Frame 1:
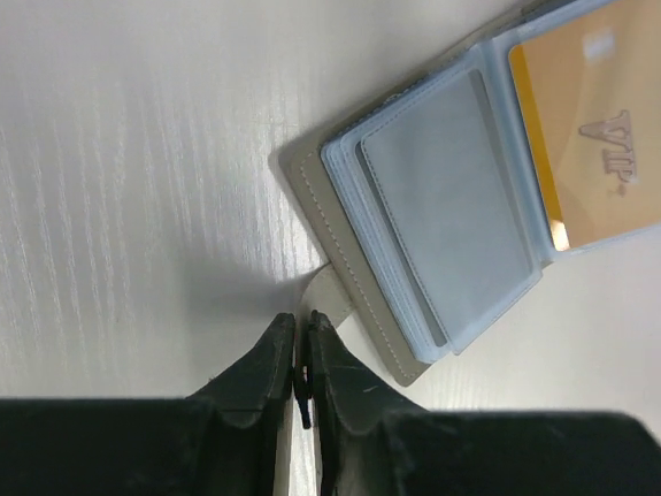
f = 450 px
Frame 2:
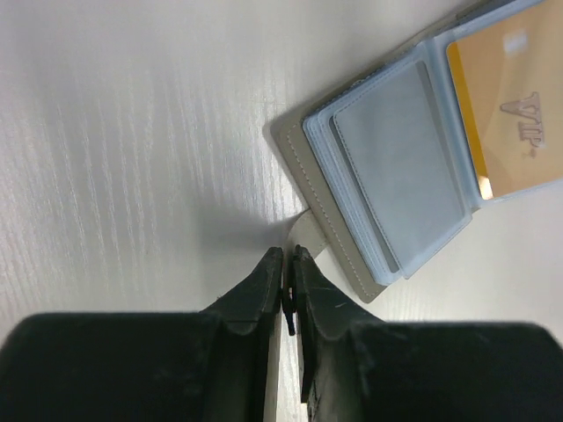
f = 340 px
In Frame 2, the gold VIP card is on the right.
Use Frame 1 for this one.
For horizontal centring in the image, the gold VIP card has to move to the left.
